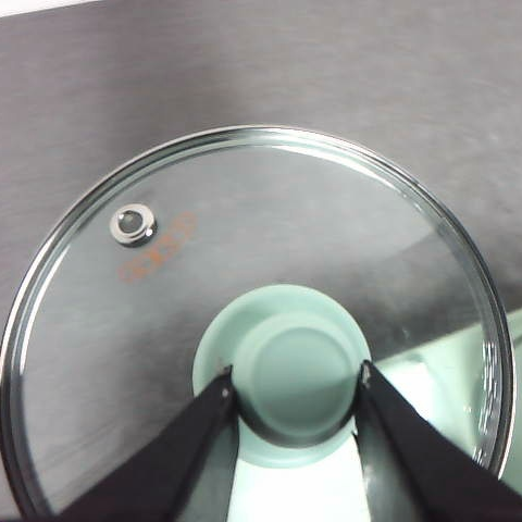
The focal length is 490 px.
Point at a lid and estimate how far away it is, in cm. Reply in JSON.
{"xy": [222, 214], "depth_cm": 41.3}
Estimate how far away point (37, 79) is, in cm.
41.4
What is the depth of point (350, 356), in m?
0.114
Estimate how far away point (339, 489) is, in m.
0.171
